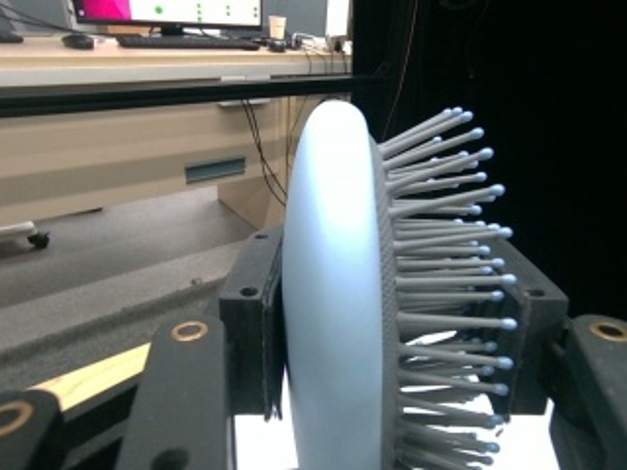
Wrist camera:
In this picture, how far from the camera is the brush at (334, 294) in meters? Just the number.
0.07
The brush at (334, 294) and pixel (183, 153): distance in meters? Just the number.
1.36
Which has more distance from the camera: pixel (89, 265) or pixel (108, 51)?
pixel (89, 265)
